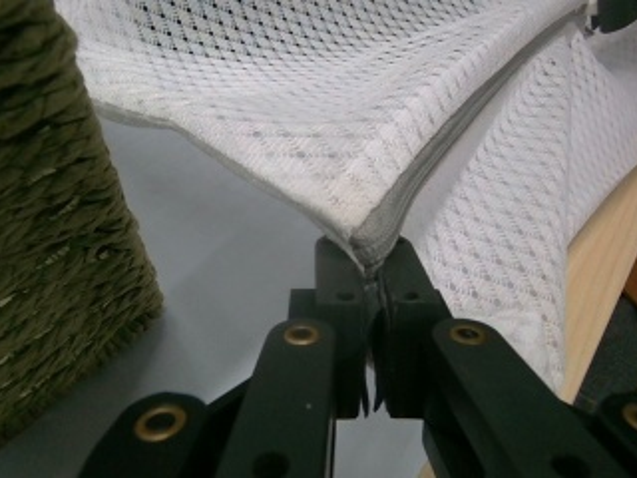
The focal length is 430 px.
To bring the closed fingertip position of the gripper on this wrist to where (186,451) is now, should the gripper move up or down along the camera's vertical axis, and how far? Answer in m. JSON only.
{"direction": "down", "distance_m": 0.018}

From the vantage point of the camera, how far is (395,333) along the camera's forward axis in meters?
0.079

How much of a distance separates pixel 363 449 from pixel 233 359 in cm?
5.2

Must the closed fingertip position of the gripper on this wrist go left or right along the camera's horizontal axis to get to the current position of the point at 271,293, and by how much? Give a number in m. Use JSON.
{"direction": "left", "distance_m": 0.027}

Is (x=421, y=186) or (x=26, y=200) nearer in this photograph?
(x=26, y=200)

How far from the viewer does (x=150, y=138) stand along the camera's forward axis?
0.624 ft

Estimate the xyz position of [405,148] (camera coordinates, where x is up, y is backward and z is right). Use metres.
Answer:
(0.027, -0.129, 0.026)

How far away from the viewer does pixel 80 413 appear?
129mm

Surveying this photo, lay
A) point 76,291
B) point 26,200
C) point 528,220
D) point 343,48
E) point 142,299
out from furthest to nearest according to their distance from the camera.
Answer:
point 343,48 > point 528,220 > point 142,299 > point 76,291 > point 26,200

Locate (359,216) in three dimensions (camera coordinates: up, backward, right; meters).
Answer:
(0.005, -0.101, 0.010)

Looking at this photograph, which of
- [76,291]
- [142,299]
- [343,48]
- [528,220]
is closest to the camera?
[76,291]

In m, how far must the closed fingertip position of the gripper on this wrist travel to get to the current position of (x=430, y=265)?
0.030

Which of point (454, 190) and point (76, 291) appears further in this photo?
point (454, 190)

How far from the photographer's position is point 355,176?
0.113m

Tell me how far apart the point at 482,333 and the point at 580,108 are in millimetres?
213

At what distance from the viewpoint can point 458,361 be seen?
2.57 inches

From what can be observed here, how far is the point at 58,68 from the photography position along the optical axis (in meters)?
0.061

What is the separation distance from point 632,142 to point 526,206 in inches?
5.70

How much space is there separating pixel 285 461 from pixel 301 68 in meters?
0.191

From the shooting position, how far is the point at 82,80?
6.6cm

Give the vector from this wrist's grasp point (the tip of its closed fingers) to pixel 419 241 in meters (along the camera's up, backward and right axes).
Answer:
(0.007, -0.022, 0.022)

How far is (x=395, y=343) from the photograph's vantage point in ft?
0.259

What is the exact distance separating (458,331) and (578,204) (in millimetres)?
178

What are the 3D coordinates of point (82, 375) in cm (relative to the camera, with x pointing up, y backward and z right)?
(-4.1, -12.8, -7.1)

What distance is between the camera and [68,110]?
0.219 ft

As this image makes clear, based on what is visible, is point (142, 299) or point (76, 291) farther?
point (142, 299)

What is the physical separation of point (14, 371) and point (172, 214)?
0.267ft
